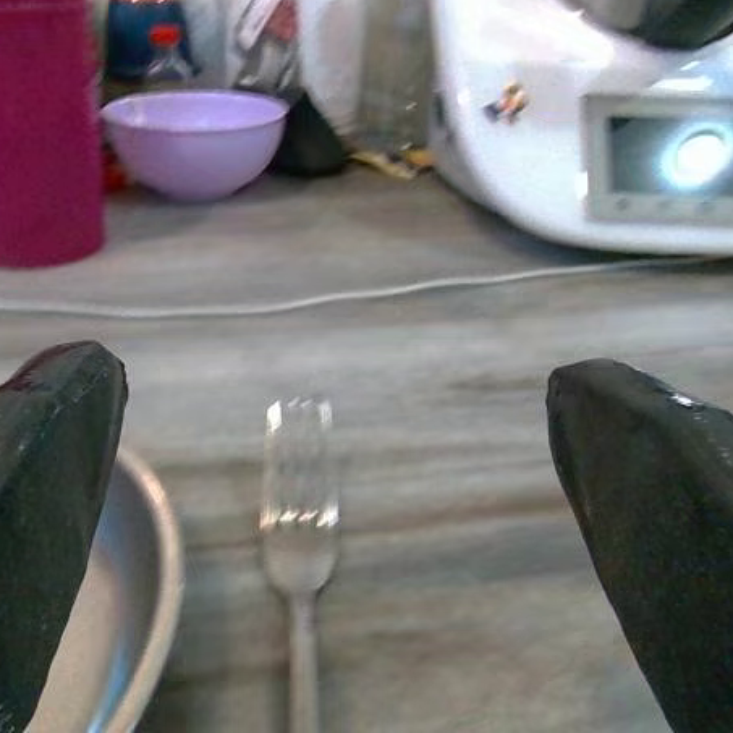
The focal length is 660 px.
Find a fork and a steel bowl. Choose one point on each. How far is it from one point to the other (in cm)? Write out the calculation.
Fork: at (298, 508), depth ≈ 22.6 cm
Steel bowl: at (120, 571), depth ≈ 18.1 cm
Difference across the image ≈ 5.0 cm
Depth difference = 22.6 − 18.1 = 4.5 cm
Straight-line distance = √(difference across the image² + depth difference²) = √(5.0² + 4.5²) = 6.7 cm
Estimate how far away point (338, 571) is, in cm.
20.4
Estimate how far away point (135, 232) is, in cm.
45.5
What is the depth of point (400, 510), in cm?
22.8
